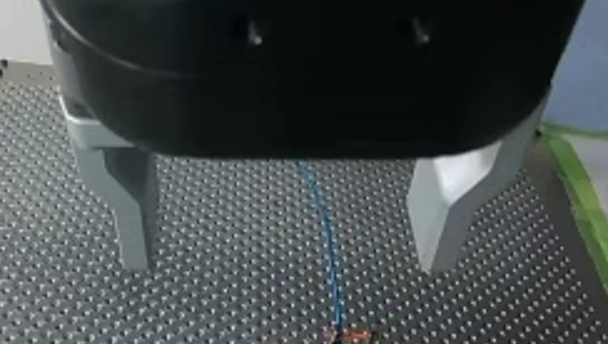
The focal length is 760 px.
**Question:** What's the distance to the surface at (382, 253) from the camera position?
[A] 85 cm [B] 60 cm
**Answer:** [A]

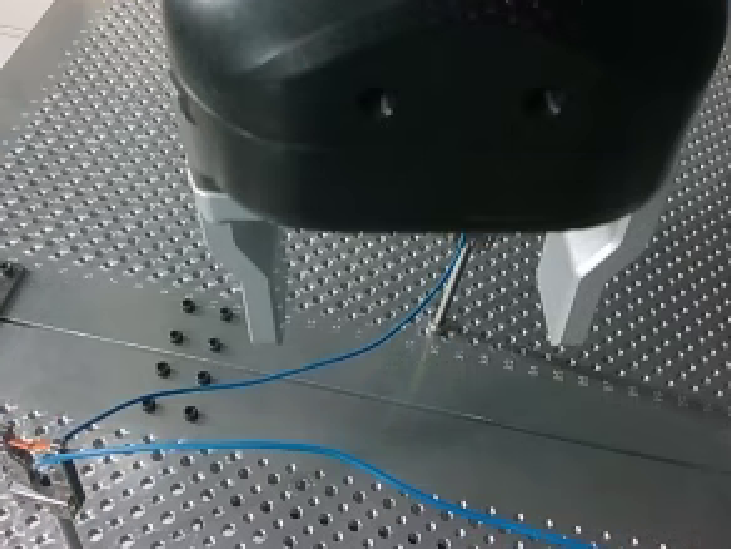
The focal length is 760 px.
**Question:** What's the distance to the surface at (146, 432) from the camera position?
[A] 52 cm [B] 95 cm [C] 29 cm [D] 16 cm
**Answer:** [A]

